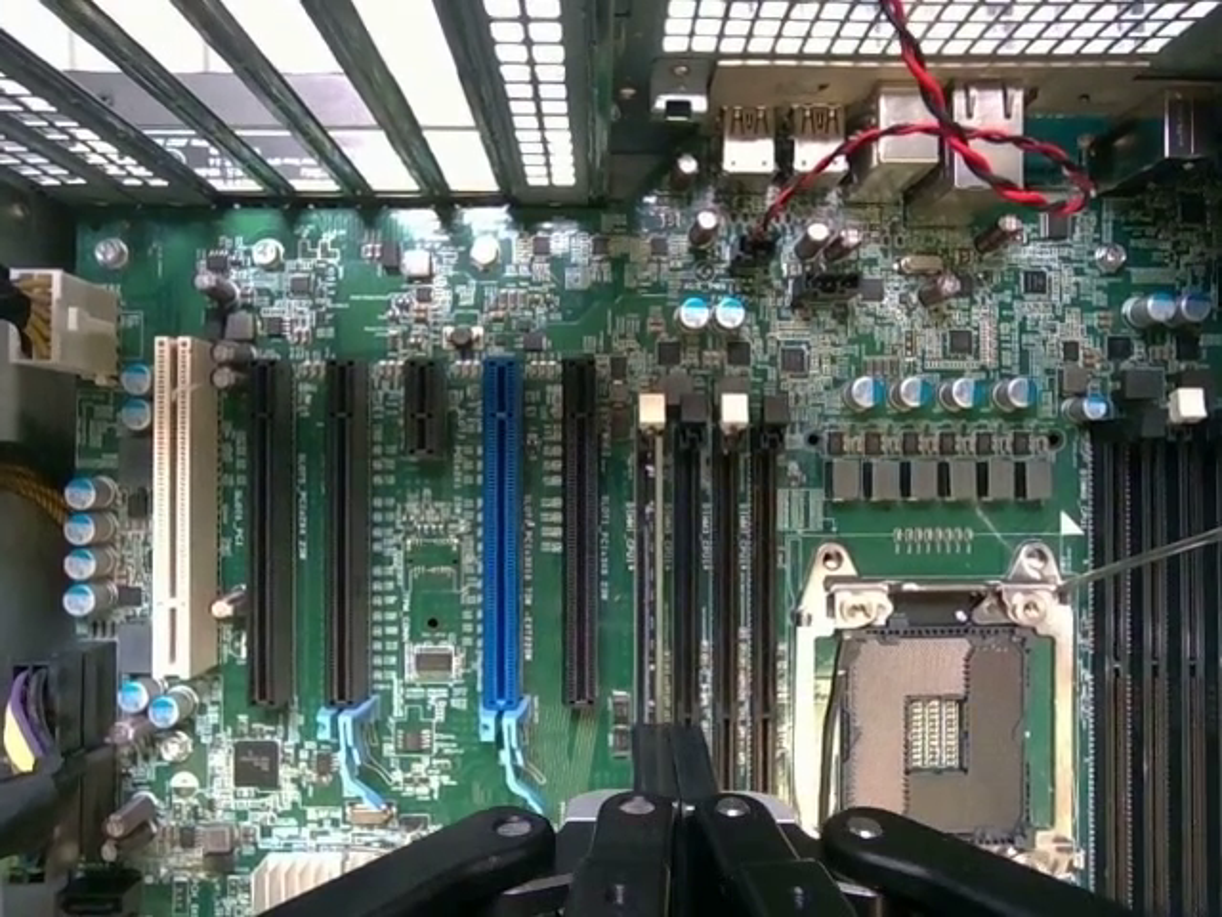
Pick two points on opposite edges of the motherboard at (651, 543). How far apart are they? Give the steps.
Actual size: about 27.3 cm
Opposite edges: (81, 568), (1113, 523)
Apparent size = sqrt((1113 - 81)^2 + (568 - 523)^2) = 1033 px
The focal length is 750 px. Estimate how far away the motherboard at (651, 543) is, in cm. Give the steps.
Distance = focal length * actual size / apparent size = 750 * 27.3 / 1033 = 19.8 cm
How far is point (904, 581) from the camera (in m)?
0.202
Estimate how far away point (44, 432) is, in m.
0.195
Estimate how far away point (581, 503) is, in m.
0.196
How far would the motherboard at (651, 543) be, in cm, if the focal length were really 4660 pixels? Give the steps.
Distance = focal length * actual size / apparent size = 4660 * 27.3 / 1033 = 123.2 cm
